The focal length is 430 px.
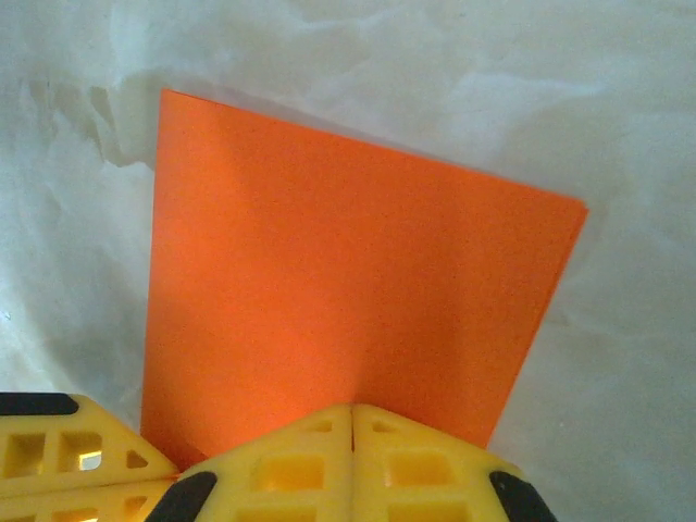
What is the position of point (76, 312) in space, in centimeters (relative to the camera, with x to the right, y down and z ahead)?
(-9.8, 1.7, 15.3)

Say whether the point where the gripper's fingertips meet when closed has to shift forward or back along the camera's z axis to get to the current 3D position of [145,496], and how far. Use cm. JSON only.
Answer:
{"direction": "forward", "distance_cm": 2.4}

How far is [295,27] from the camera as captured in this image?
85mm

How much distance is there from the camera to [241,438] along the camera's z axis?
0.377 ft

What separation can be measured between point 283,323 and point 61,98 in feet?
0.348

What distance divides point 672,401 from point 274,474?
0.063 meters

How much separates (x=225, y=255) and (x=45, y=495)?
0.074 metres

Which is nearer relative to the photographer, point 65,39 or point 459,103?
point 459,103

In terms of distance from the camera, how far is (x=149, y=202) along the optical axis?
4.69 inches

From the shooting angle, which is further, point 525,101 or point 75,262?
point 75,262

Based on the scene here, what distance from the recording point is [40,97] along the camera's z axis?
140 mm

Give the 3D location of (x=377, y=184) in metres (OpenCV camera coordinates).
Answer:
(0.006, -0.015, 0.080)

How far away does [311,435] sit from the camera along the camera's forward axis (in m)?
0.076

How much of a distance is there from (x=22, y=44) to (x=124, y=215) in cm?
7.2

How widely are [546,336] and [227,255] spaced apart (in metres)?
0.072

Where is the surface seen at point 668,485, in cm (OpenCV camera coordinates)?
(4.9, 3.4, 6.5)

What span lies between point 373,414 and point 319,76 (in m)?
0.067

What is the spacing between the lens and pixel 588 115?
0.062m

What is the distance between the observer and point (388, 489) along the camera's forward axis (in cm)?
6.0

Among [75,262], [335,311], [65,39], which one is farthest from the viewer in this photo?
[75,262]

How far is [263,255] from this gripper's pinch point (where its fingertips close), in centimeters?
4.3

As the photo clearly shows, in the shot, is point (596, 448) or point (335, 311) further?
point (335, 311)

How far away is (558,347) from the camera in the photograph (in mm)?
70

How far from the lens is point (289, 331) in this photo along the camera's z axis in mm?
98

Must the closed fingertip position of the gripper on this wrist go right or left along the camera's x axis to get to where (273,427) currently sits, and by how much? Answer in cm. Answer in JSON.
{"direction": "left", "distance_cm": 1.9}

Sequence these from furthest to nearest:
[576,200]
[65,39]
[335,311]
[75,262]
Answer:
1. [75,262]
2. [65,39]
3. [335,311]
4. [576,200]

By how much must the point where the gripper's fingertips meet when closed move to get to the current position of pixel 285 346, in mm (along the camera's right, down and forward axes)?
(-15, -16, 7)
